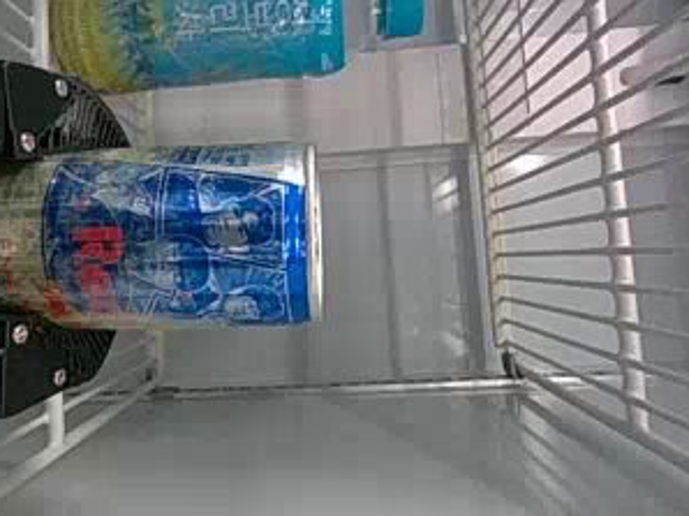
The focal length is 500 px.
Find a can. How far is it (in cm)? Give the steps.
Position in the image: (151, 237)
Opposite edges: (90, 154), (94, 327)
Size in pixels = √((94 − 90)² + (327 − 154)²) = 173 px
Real size ≈ 5.0 cm
Depth = focal length × real size ÷ size in pixels = 500 × 5.0 ÷ 173 = 14.5 cm
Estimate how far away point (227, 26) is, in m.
0.264
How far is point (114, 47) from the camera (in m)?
0.272
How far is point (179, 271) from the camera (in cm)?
13.2
